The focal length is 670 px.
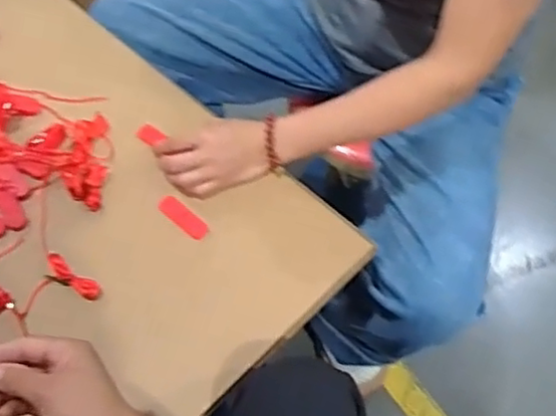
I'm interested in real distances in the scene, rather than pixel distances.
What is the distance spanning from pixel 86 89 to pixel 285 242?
307 millimetres

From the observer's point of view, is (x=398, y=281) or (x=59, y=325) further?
(x=398, y=281)

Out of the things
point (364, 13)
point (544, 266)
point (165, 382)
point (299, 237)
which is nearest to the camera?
point (165, 382)

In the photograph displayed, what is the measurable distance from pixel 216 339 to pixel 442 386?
1.940 feet

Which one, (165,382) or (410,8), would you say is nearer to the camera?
(165,382)

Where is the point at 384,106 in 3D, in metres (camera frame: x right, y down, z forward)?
(0.110, -0.105, 0.702)

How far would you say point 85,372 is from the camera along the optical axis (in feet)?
1.565

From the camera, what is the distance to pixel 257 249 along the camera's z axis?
69.7cm

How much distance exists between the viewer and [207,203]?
2.358 feet

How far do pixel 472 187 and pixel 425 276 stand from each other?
0.118 meters

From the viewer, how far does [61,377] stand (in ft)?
1.560

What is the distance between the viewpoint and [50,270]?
2.212ft

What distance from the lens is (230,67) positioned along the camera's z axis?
0.954 m

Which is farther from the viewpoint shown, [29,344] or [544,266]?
[544,266]

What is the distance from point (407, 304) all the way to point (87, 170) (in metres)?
0.370

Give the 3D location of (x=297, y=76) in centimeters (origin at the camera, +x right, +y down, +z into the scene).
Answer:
(2.7, -18.0, 92.7)

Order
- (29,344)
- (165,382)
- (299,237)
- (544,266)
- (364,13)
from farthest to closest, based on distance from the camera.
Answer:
1. (544,266)
2. (364,13)
3. (299,237)
4. (165,382)
5. (29,344)

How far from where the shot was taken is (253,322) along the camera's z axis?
0.661 meters

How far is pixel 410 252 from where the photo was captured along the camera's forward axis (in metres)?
0.727

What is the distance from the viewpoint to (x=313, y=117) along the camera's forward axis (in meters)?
0.709

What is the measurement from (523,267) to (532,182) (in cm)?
18.8

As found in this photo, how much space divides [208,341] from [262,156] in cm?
20.9

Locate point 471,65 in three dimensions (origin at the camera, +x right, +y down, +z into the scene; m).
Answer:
(0.193, -0.142, 0.675)
